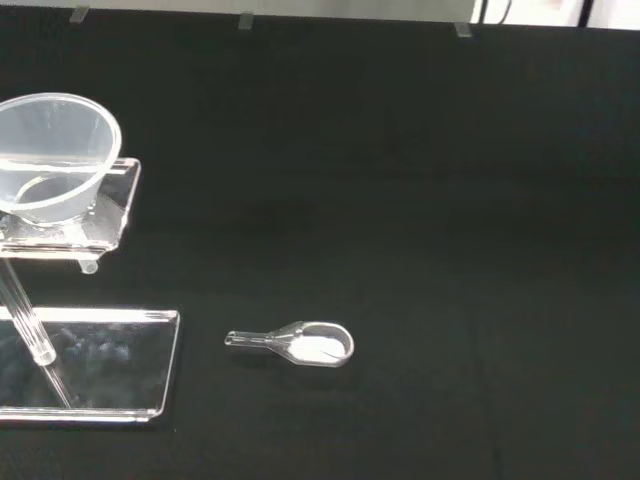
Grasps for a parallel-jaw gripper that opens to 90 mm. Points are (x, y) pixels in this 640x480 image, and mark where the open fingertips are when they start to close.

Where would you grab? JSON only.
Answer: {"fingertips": [[305, 319], [318, 354]]}

